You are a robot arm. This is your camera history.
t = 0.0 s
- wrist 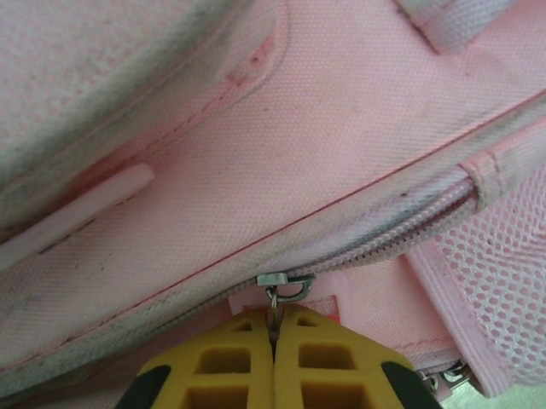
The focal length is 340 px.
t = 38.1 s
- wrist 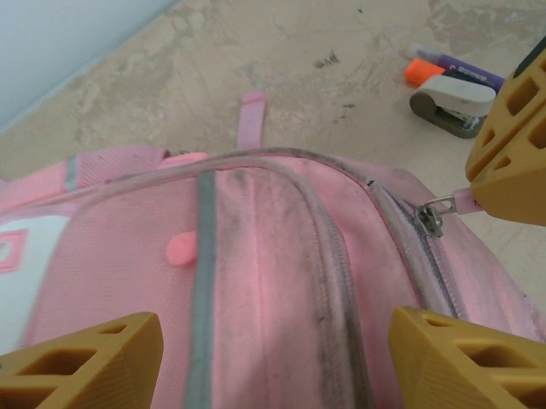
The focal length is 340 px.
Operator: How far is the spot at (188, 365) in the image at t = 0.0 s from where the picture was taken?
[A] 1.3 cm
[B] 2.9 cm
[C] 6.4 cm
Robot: C
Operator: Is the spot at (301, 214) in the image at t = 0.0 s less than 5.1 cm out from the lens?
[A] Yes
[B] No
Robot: B
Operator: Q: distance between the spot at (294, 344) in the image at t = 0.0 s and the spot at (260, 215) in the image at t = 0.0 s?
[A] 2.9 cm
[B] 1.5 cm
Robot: A
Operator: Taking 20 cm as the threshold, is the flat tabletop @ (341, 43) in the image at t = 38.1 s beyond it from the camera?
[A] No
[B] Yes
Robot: B
